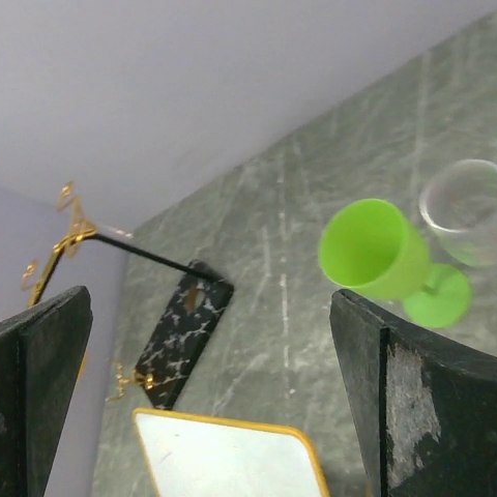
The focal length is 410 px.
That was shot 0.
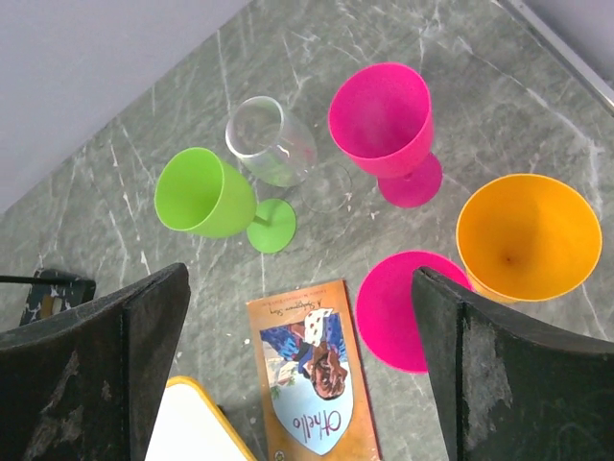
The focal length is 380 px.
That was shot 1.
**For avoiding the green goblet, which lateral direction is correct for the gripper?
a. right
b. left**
a.

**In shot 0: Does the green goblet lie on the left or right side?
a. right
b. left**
a.

